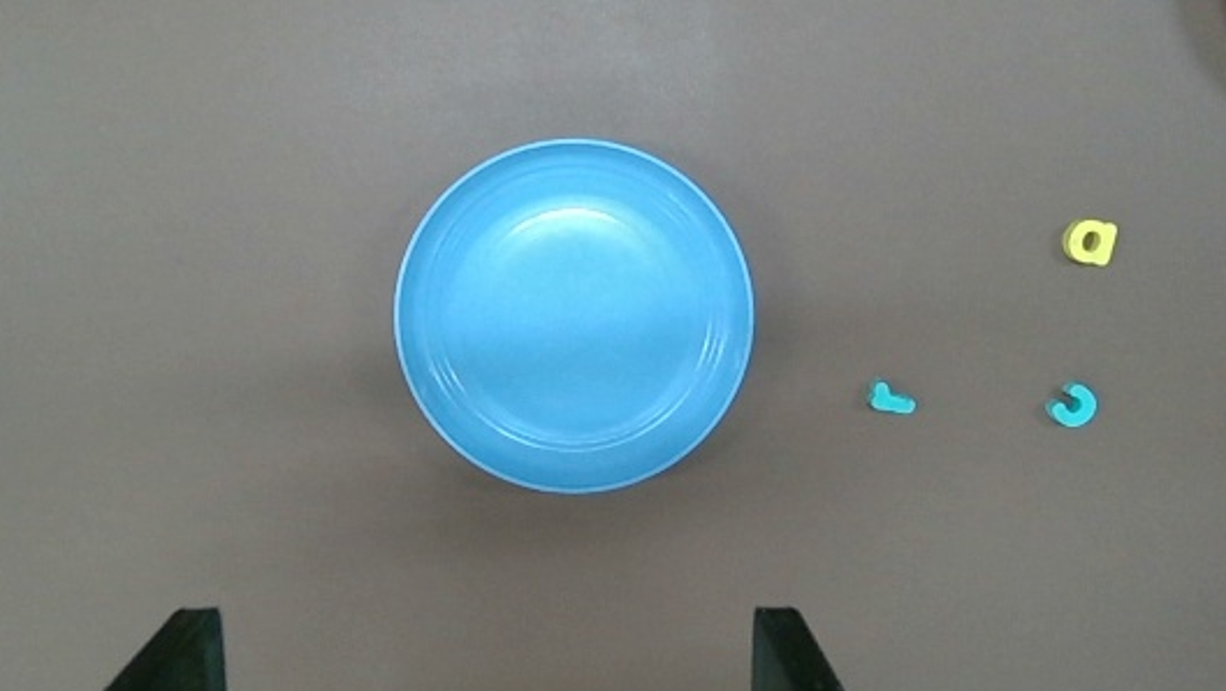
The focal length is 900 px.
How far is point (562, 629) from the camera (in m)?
0.54
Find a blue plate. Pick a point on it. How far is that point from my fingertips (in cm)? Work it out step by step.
Where the fingertips would meet: pixel (490, 628), depth ≈ 16.4 cm
Blue plate: pixel (573, 288), depth ≈ 51.2 cm
Forward = object depth − fingertip depth = 51.2 − 16.4 = 34.8 cm
Right of the fingertips ≈ 2.5 cm
Down from the fingertips ≈ -6.2 cm
Straight-line distance = √(forward² + right² + down²) = √(34.8² + 2.5² + (-6.2)²) = 35.4 cm
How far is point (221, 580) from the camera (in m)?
0.54
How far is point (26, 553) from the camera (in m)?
0.54
